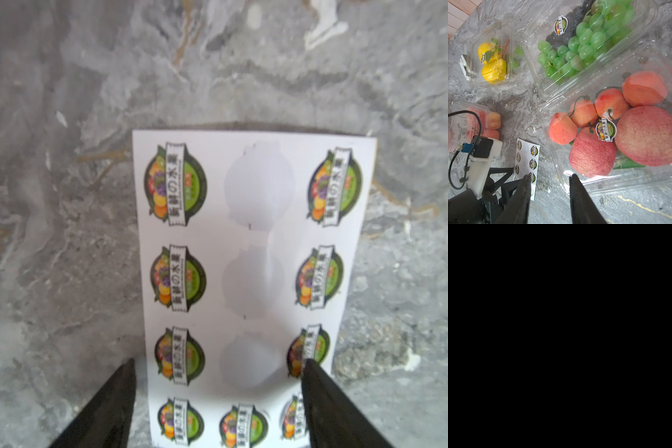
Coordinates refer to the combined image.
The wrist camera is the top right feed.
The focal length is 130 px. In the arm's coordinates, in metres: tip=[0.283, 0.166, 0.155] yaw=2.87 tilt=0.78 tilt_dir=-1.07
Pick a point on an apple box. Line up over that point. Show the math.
Apple box: pixel (631, 126)
Going straight down, the gripper lands at: (588, 155)
Error right in the image ≈ 0.049 m
Error up in the image ≈ 0.037 m
Image right, in the arm's axes = (cos(yaw), sin(yaw)) = (cos(2.87), sin(2.87)) = (-0.963, 0.268)
Image up, in the arm's axes = (-sin(yaw), cos(yaw)) = (-0.268, -0.963)
Move = error right · image right + error up · image up = 0.049 · (-0.963, 0.268) + 0.037 · (-0.268, -0.963) = (-0.057, -0.022) m
New position = tip + move = (0.283, 0.166) + (-0.057, -0.022) = (0.226, 0.144) m
Distance to move = √((-0.057)² + (-0.022)²) = 0.061 m
Lined up to begin with (within 0.02 m)? 0.061 ≥ 0.02, so no
